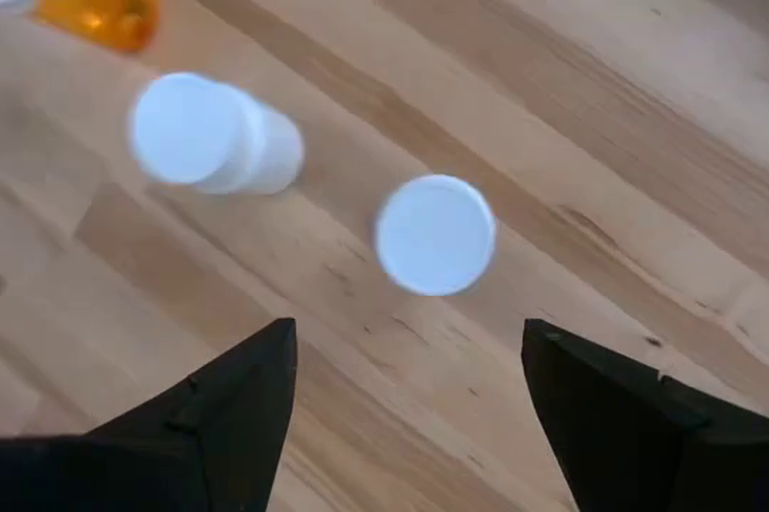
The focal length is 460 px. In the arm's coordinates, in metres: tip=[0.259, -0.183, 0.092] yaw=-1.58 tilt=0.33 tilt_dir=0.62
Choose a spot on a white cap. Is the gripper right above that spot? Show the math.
White cap: at (436, 229)
Spot straight below the gripper: (428, 307)
Gap right in the image: about 0.002 m
Gap up in the image: about 0.024 m
Image right, in the arm's axes = (cos(yaw), sin(yaw)) = (cos(-1.58), sin(-1.58)) = (-0.009, -1.000)
Image up, in the arm's axes = (-sin(yaw), cos(yaw)) = (1.000, -0.009)
Move = gap right * image right + gap up * image up = 0.002 * (-0.009, -1.000) + 0.024 * (1.000, -0.009) = (0.024, -0.002) m
Target = tip + move = (0.259, -0.183) + (0.024, -0.002) = (0.283, -0.185) m
Length of the move = sqrt(0.024^2 + (-0.002)^2) = 0.024 m
Lined up (within 0.02 m)? 0.024 >= 0.02, so no
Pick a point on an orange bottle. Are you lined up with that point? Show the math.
Orange bottle: at (116, 22)
Spot straight below the gripper: (428, 307)
Gap right in the image: about -0.138 m
Gap up in the image: about 0.111 m
Image right, in the arm's axes = (cos(yaw), sin(yaw)) = (cos(-1.58), sin(-1.58)) = (-0.009, -1.000)
Image up, in the arm's axes = (-sin(yaw), cos(yaw)) = (1.000, -0.009)
Move = gap right * image right + gap up * image up = -0.138 * (-0.009, -1.000) + 0.111 * (1.000, -0.009) = (0.112, 0.137) m
Target = tip + move = (0.259, -0.183) + (0.112, 0.137) = (0.371, -0.046) m
Length of the move = sqrt(0.112^2 + 0.137^2) = 0.177 m
Lined up (within 0.02 m)? 0.177 >= 0.02, so no
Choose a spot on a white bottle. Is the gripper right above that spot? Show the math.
White bottle: at (214, 142)
Spot straight below the gripper: (428, 307)
Gap right in the image: about -0.067 m
Gap up in the image: about 0.051 m
Image right, in the arm's axes = (cos(yaw), sin(yaw)) = (cos(-1.58), sin(-1.58)) = (-0.009, -1.000)
Image up, in the arm's axes = (-sin(yaw), cos(yaw)) = (1.000, -0.009)
Move = gap right * image right + gap up * image up = -0.067 * (-0.009, -1.000) + 0.051 * (1.000, -0.009) = (0.052, 0.067) m
Target = tip + move = (0.259, -0.183) + (0.052, 0.067) = (0.311, -0.116) m
Length of the move = sqrt(0.052^2 + 0.067^2) = 0.085 m
Lined up (within 0.02 m)? 0.085 >= 0.02, so no
